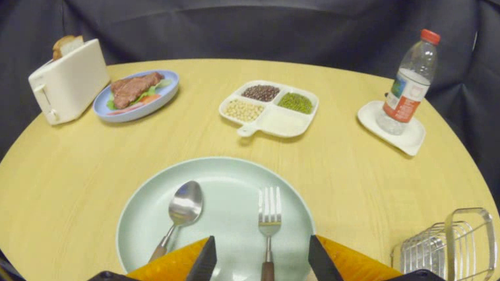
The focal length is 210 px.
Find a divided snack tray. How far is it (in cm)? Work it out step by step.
Position in the image: (269, 107)
Endpoints: (219, 107), (316, 110)
Apparent span = sqrt((316 - 219)^2 + (110 - 107)^2) = 97 px
Actual span ≈ 17.6 cm
Depth = focal length * actual span / apparent span = 210 * 17.6 / 97 = 38.1 cm
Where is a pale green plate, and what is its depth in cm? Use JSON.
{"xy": [229, 181], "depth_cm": 24.9}
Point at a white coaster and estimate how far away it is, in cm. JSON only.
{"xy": [393, 130], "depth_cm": 34.4}
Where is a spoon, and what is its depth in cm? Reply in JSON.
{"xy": [180, 214], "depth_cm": 20.4}
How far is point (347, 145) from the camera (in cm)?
32.6
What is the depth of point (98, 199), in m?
0.209
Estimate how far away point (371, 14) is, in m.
0.534
